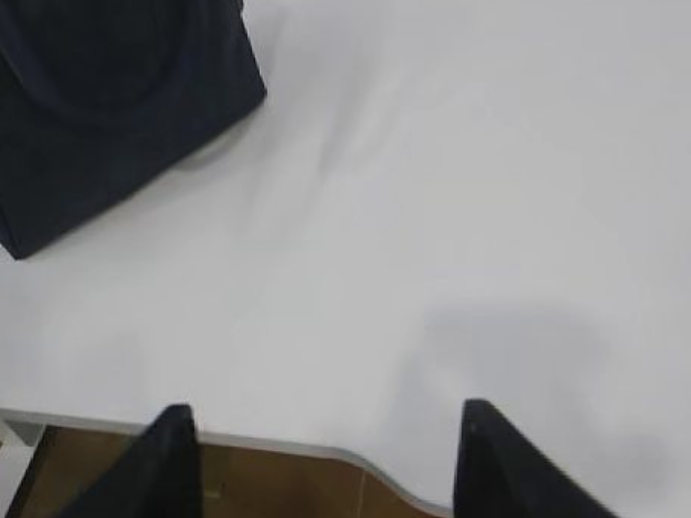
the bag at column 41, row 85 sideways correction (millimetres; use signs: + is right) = -154
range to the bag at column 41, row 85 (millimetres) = 429
